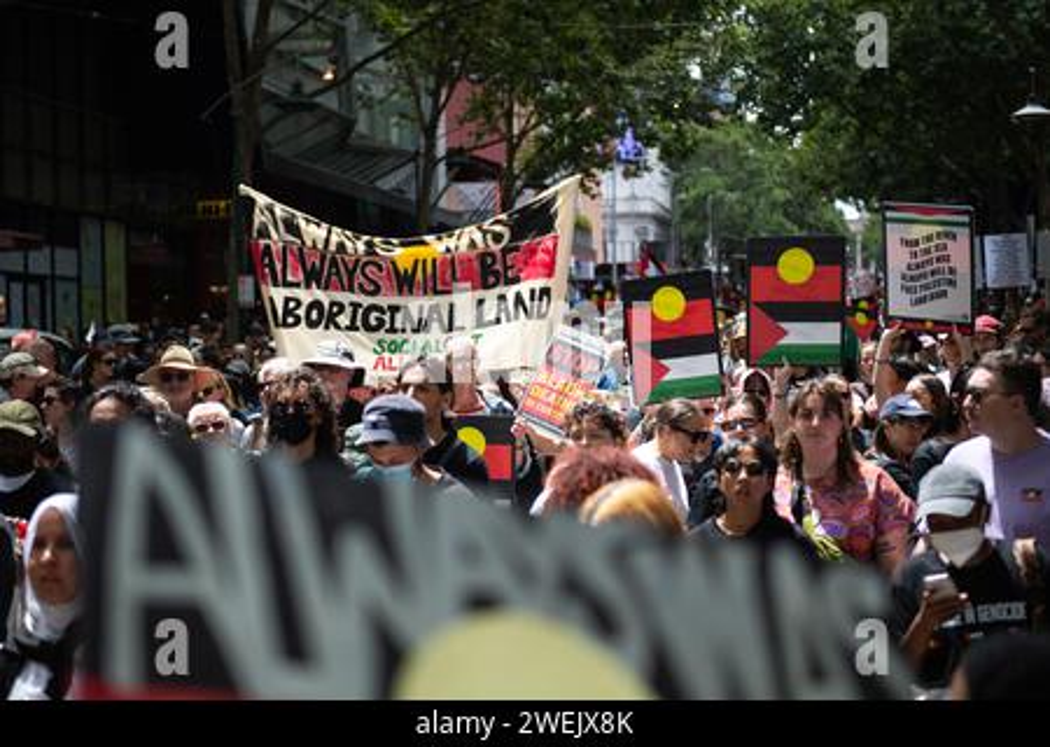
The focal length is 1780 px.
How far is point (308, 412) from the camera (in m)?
6.371
